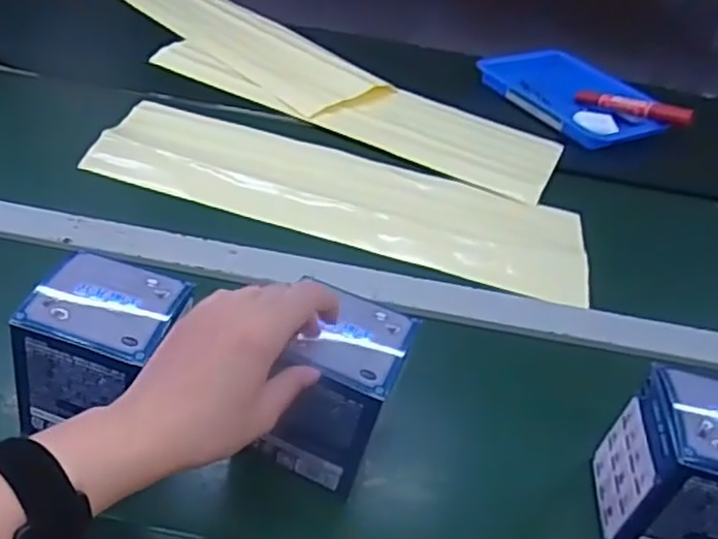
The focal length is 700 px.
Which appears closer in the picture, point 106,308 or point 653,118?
point 106,308

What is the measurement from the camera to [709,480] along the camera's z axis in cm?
40.7

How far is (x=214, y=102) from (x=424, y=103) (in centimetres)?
26.3

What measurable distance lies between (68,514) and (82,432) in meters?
0.037

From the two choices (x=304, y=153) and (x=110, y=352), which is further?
(x=304, y=153)

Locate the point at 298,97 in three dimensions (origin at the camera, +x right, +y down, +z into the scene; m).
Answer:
(-0.074, -0.204, 0.842)

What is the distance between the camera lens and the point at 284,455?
43.5cm

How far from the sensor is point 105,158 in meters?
0.671

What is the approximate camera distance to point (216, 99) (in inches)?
32.40

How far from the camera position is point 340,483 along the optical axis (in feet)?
1.414

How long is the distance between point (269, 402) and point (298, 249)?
30.2 cm

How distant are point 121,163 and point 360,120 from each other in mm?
315

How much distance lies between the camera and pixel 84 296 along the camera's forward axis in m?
0.386

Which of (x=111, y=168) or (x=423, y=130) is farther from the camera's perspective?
(x=423, y=130)

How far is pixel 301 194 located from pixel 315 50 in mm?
337

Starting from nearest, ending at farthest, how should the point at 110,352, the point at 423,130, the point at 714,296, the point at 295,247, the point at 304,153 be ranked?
the point at 110,352 → the point at 295,247 → the point at 304,153 → the point at 423,130 → the point at 714,296

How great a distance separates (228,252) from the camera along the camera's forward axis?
60.3 centimetres

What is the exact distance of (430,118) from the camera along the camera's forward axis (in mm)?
892

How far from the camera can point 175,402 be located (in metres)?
0.313

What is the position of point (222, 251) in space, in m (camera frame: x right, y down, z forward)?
(-0.119, -0.016, 0.602)

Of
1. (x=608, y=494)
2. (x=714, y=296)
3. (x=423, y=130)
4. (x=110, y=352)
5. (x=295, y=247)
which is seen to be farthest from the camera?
(x=714, y=296)

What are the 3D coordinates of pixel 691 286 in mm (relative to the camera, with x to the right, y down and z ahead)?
(588, 33, 1387)

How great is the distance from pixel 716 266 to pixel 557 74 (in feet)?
1.826
